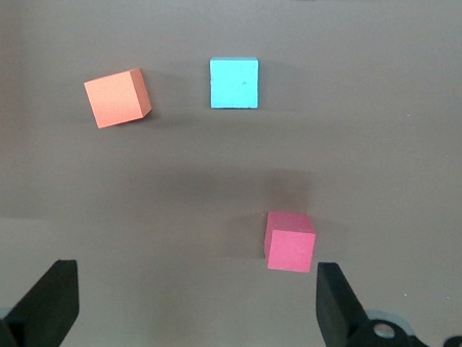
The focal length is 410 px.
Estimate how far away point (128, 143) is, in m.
0.576
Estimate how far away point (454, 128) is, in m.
0.571
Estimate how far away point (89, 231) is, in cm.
60.6
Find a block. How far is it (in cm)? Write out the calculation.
Position in the image: (118, 95)
Edge pixels: (91, 106), (146, 91)
Size in pixels = √((146 - 91)² + (106 - 91)²) = 57 px
Actual size ≈ 7.4 cm
Distance from the camera = focal length · actual size / size in pixels = 410 · 7.4 / 57 = 53.2 cm
